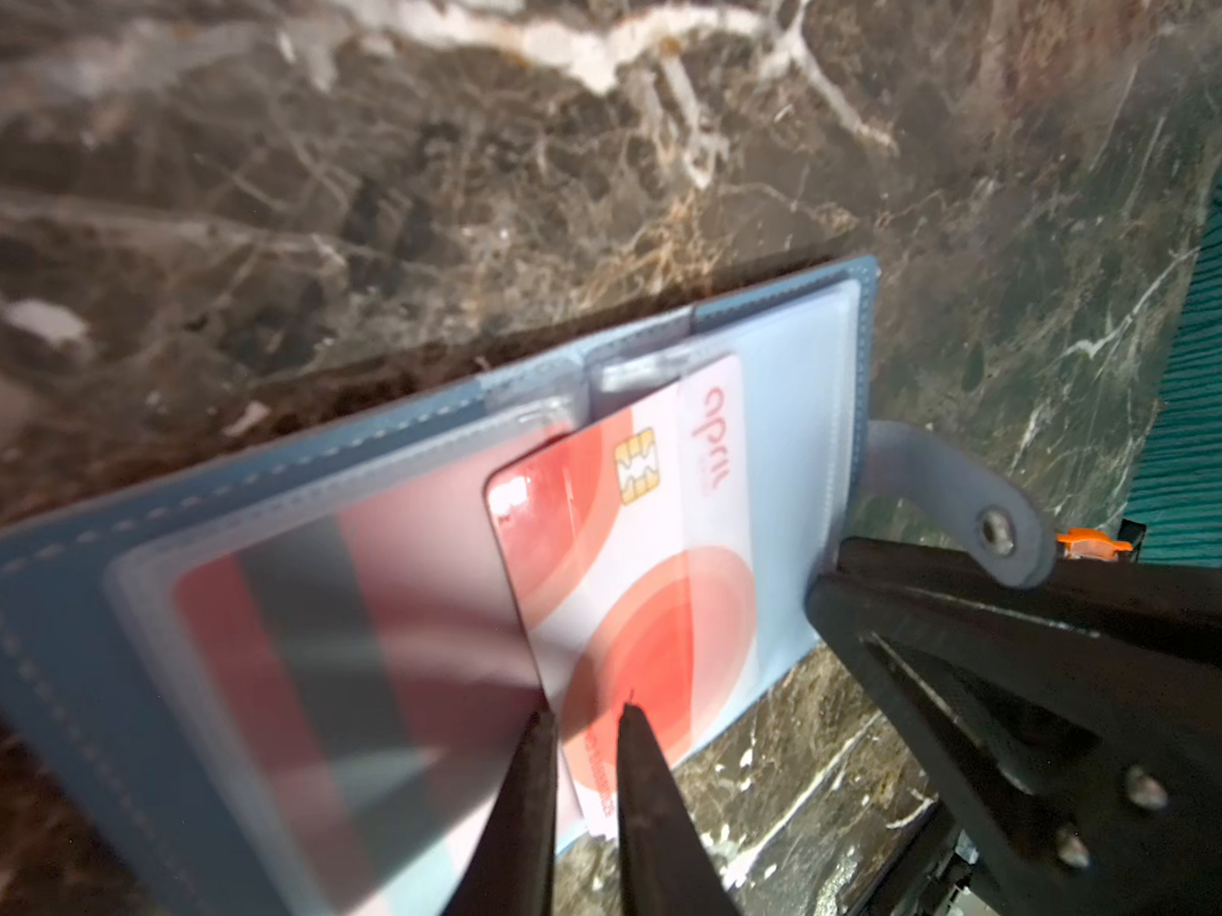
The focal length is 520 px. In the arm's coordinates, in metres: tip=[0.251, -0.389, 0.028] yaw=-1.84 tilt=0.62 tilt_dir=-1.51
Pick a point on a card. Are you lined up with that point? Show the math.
Card: pixel (620, 515)
Where the gripper would land if lowered vertically: (566, 725)
Gap right in the picture ≈ 0.010 m
Gap up in the picture ≈ 0.038 m
Picture right, in the arm's axes = (cos(yaw), sin(yaw)) = (cos(-1.84), sin(-1.84)) = (-0.266, -0.964)
Picture up, in the arm's axes = (-sin(yaw), cos(yaw)) = (0.964, -0.266)
Move = gap right × picture right + gap up × picture up = 0.010 × (-0.266, -0.964) + 0.038 × (0.964, -0.266) = (0.034, -0.020) m
Goal = tip + move = (0.251, -0.389) + (0.034, -0.020) = (0.285, -0.409) m
Distance to move = √(0.034² + (-0.020)²) = 0.039 m
Lined up (within 0.02 m)? 0.039 ≥ 0.02, so no
